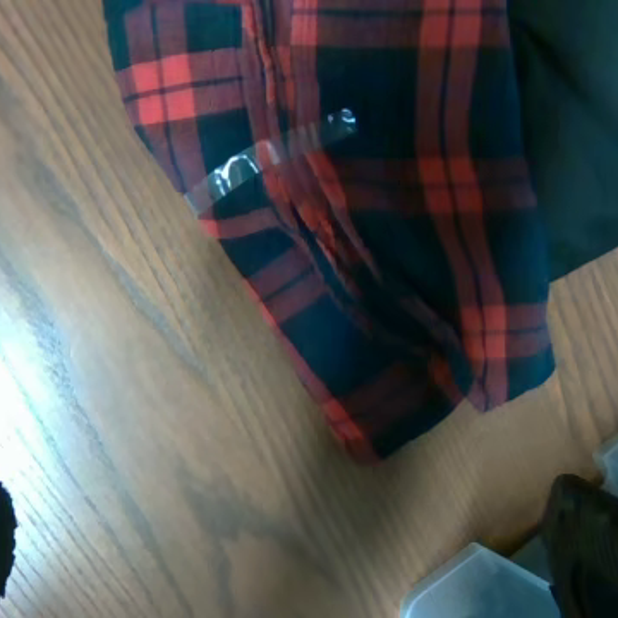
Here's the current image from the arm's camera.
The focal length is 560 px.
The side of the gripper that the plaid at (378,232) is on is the right.
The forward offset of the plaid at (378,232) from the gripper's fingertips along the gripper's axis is 0.19 m.
